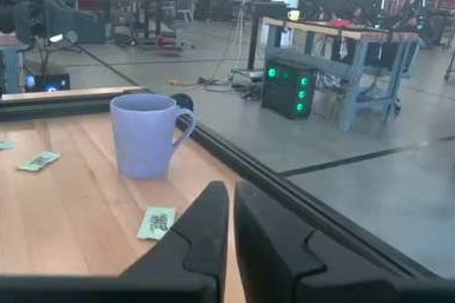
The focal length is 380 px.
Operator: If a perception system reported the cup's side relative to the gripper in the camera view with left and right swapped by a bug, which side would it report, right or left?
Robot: right
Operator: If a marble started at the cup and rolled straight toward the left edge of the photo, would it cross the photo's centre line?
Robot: no
